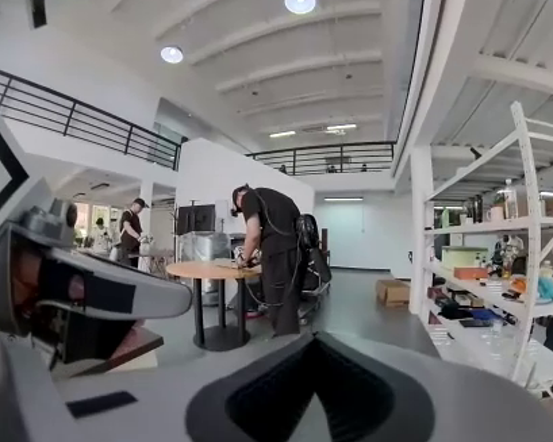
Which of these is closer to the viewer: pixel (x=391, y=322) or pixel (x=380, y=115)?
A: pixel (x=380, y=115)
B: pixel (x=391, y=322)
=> B
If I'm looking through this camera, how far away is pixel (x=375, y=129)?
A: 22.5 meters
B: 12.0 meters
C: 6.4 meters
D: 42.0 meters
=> C
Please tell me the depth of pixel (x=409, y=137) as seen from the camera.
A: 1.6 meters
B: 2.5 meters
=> B
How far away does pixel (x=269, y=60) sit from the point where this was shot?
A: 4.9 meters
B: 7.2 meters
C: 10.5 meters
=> A
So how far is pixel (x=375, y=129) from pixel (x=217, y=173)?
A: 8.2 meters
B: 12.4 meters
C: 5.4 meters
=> C
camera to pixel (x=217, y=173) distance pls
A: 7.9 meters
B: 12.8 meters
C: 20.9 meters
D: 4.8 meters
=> D
